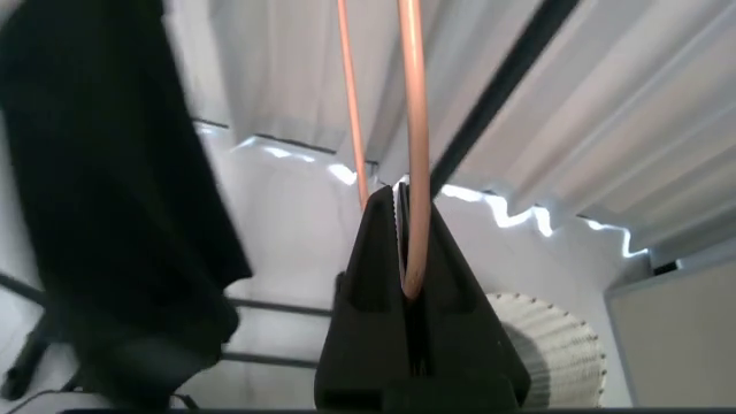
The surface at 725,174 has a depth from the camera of 119.3 cm.
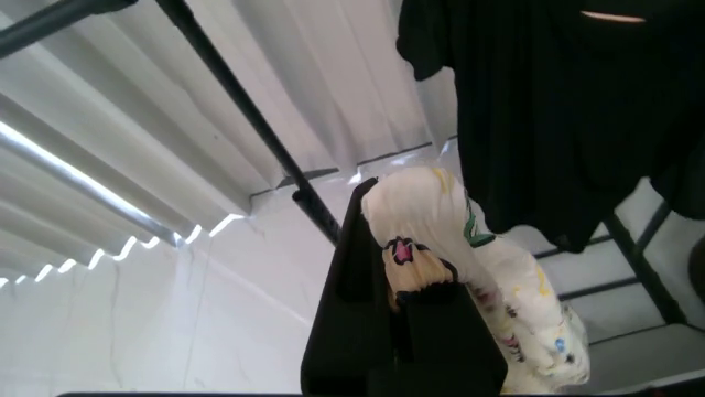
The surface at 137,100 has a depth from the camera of 121.9 cm.
